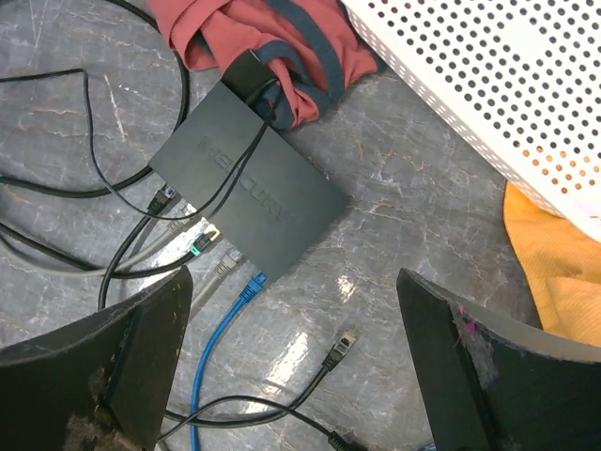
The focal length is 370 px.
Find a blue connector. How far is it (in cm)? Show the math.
Pixel: (257, 282)
Opposite edges: (241, 300), (265, 275)
Size in pixels = sqrt((265 - 241)^2 + (300 - 275)^2) = 35 px
Physical size: about 3.3 cm
Distance from the camera = focal length * physical size / size in pixels = 370 * 3.3 / 35 = 34.9 cm
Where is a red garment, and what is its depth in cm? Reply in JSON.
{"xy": [235, 27], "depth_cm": 31.6}
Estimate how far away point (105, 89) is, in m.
0.36
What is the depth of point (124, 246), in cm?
34.6
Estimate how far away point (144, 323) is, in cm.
10.4
